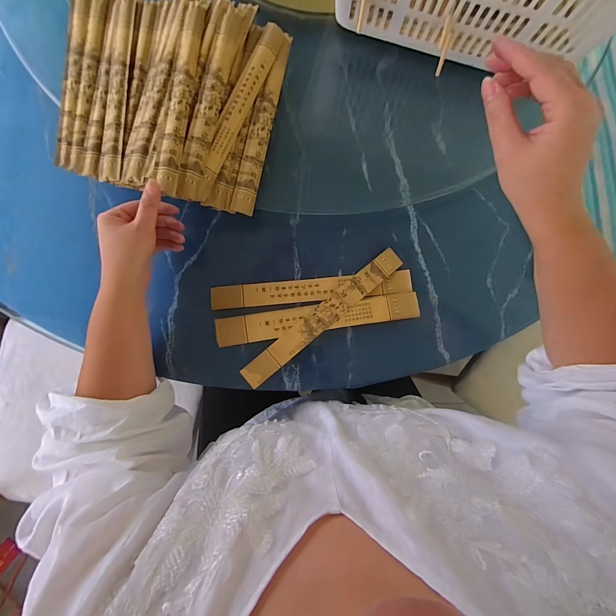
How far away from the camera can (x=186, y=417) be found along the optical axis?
1.342ft

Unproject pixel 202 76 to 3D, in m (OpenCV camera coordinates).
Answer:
(-0.132, -0.290, 0.404)

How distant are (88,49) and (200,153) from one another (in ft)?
0.75

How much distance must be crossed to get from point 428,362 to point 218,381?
289 mm

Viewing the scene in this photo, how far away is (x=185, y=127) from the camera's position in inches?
15.30

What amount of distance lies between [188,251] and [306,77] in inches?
12.46

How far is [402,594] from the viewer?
0.601 ft

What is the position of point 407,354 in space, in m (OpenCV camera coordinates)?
(0.136, 0.064, 0.442)

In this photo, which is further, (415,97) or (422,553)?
(415,97)

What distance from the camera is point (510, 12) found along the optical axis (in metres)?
0.37

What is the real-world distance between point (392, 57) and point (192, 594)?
66.8 centimetres

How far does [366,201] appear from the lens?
18.18 inches

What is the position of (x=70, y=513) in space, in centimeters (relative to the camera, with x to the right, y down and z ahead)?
(-21.5, 18.6, 29.3)

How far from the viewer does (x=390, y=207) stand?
0.47 meters

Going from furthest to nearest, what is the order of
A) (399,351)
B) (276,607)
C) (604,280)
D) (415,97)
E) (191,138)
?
(415,97) > (399,351) > (191,138) > (604,280) > (276,607)

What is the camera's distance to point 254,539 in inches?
9.07

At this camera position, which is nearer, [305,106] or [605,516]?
[605,516]

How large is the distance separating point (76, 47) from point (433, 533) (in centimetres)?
66.5

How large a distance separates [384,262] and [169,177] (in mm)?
288

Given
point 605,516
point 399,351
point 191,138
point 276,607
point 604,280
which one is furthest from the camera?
point 399,351

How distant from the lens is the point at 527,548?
0.20 m

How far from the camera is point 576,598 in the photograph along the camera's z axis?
0.17 m

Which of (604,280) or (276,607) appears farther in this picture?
(604,280)
